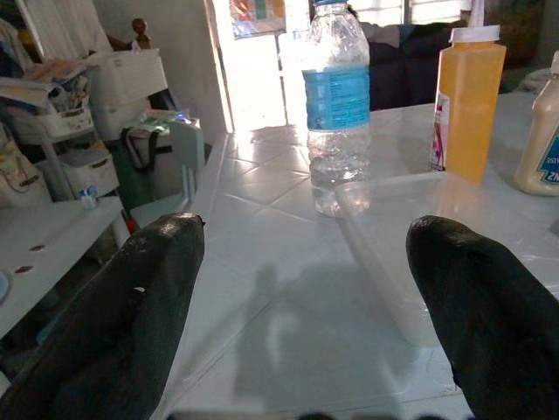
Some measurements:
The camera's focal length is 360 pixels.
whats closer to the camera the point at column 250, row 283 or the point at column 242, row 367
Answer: the point at column 242, row 367
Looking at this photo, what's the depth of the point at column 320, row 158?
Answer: ~13.9 in
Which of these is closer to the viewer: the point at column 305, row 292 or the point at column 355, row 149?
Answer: the point at column 305, row 292
